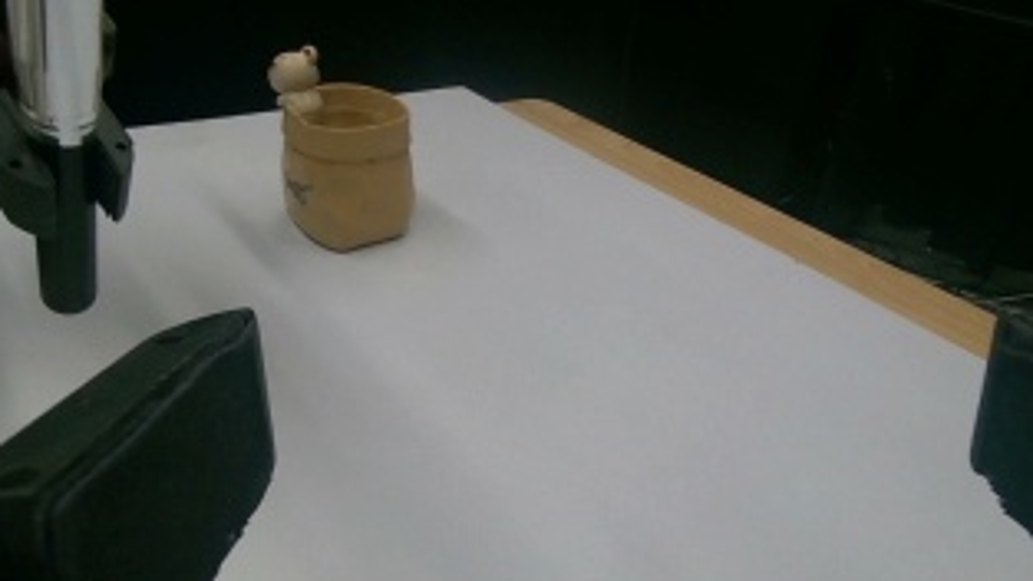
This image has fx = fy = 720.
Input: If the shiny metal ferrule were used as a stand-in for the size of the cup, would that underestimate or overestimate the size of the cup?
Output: Underestimate
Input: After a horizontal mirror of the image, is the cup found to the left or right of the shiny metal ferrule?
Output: Left
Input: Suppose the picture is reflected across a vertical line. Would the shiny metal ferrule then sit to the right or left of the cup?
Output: Right
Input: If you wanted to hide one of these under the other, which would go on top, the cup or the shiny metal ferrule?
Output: The cup
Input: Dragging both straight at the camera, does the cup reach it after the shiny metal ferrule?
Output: Yes
